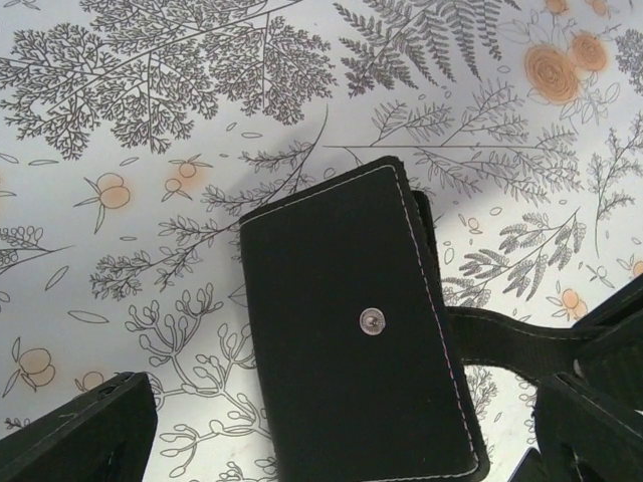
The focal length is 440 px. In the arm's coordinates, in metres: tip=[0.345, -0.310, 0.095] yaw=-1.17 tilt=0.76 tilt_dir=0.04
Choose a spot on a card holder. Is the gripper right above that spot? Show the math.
Card holder: pixel (373, 422)
Where the gripper would land: (288, 382)
Error right in the image ≈ 0.024 m
Error up in the image ≈ -0.011 m
Image right, in the arm's axes = (cos(yaw), sin(yaw)) = (cos(-1.17), sin(-1.17)) = (0.390, -0.921)
Image up, in the arm's axes = (-sin(yaw), cos(yaw)) = (0.921, 0.390)
Move = error right · image right + error up · image up = 0.024 · (0.390, -0.921) + (-0.011) · (0.921, 0.390) = (-0.001, -0.026) m
Goal = tip + move = (0.345, -0.310) + (-0.001, -0.026) = (0.344, -0.336) m
Distance to move = √((-0.001)² + (-0.026)²) = 0.026 m
Lined up (within 0.02 m)? 0.026 ≥ 0.02, so no
